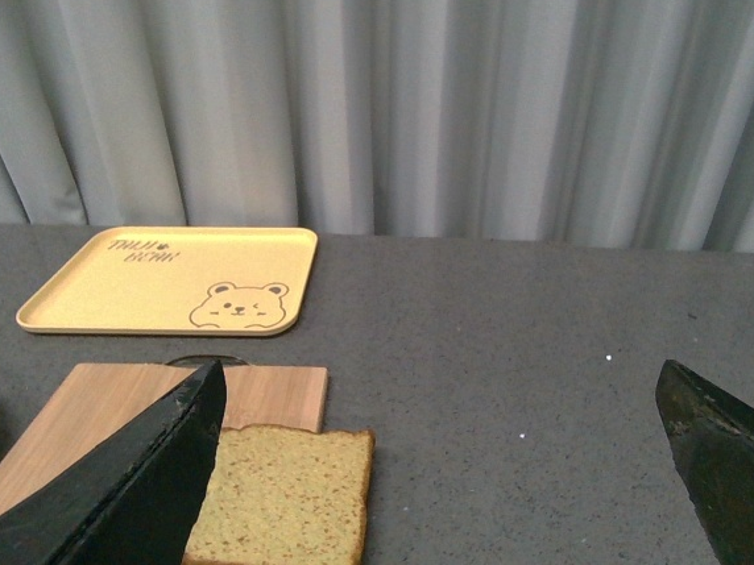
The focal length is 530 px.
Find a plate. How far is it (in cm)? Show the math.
Position in the image: (141, 281)
Edge pixels: (49, 280), (306, 282)
Size in pixels = √((306 - 49)² + (282 - 280)²) = 257 px
Real size ≈ 31.0 cm
Depth = focal length × real size / size in pixels = 530 × 31.0 / 257 = 63.9 cm
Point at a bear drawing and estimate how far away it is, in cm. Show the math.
Position in the image: (232, 307)
Edge pixels: (201, 304), (282, 306)
Size in pixels = √((282 - 201)² + (306 - 304)²) = 81 px
Real size ≈ 9.4 cm
Depth = focal length × real size / size in pixels = 530 × 9.4 / 81 = 61.5 cm
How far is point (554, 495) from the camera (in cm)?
38.9
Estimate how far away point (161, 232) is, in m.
0.74
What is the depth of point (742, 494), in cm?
7.8
